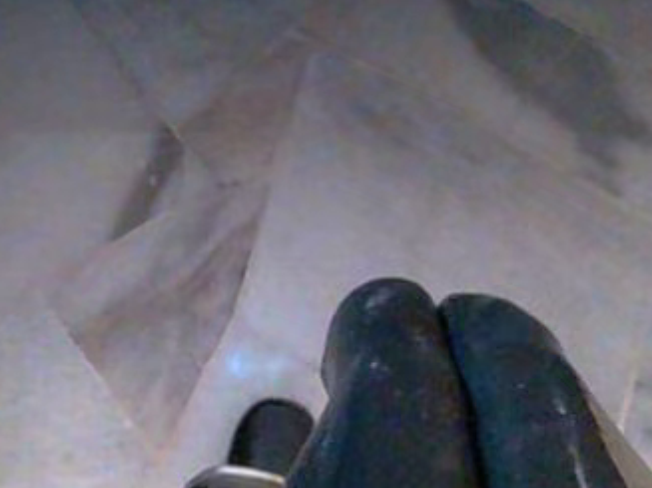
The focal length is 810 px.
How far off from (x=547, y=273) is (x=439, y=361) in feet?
1.967

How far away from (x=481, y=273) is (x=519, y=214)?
5.7 cm

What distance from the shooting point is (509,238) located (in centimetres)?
64.7

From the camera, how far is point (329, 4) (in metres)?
0.659

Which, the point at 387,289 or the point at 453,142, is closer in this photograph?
the point at 387,289

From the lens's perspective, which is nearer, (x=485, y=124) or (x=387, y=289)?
(x=387, y=289)

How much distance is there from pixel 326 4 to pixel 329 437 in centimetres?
63.2

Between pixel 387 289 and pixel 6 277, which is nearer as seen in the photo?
pixel 387 289

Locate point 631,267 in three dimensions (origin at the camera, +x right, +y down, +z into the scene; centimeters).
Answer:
(24.8, 1.9, 64.9)

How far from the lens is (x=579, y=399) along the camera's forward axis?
2.71 inches

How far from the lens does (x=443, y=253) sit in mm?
648

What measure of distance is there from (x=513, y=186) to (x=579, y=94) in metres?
0.091

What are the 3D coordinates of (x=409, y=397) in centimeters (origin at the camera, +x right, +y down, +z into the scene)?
(0.7, 1.2, 6.5)

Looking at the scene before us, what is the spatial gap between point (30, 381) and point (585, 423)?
643 millimetres

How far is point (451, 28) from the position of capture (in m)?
0.655

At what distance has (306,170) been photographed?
654mm

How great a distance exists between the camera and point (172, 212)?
0.653 meters

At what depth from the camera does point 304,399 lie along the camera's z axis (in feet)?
2.104

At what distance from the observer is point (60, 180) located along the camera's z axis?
2.156 ft

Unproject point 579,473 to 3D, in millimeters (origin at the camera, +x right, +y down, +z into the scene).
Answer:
(19, 18, 61)

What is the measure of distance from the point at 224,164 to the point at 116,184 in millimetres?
89
